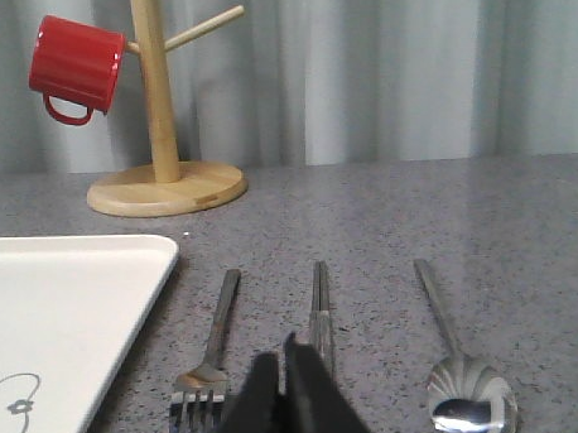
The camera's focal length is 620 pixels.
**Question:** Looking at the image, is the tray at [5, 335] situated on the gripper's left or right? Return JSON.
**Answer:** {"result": "left"}

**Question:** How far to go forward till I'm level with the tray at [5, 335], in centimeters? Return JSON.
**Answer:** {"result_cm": 20.9}

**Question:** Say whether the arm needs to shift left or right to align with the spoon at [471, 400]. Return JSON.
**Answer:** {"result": "right"}

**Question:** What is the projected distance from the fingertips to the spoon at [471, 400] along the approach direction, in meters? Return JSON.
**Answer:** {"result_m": 0.124}

